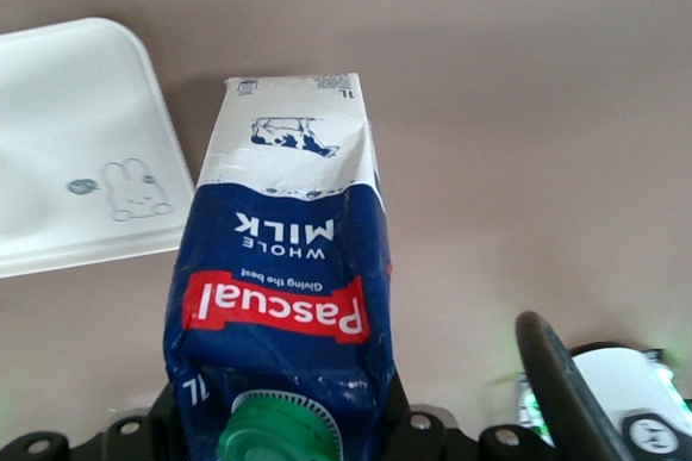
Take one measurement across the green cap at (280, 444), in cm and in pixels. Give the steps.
Actual span: about 3.2 cm
Edge pixels: (219, 444), (337, 444)
Span in the image = 337 - 219 = 118 px
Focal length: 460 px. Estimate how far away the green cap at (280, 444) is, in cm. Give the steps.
Depth = focal length * actual span / span in the image = 460 * 3.2 / 118 = 12.5 cm
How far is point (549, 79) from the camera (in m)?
0.397
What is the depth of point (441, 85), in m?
0.397
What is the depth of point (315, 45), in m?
0.374
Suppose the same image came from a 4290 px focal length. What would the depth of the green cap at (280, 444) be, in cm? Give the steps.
Depth = focal length * actual span / span in the image = 4290 * 3.2 / 118 = 116.3 cm
